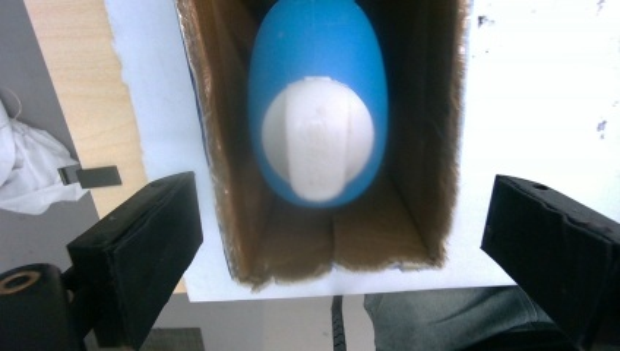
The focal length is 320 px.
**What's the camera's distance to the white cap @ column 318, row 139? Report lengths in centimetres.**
8.7 cm

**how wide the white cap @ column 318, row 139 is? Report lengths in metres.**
0.031 m

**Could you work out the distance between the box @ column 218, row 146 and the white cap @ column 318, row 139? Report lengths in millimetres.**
61 mm

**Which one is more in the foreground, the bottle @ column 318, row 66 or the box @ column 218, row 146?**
The bottle

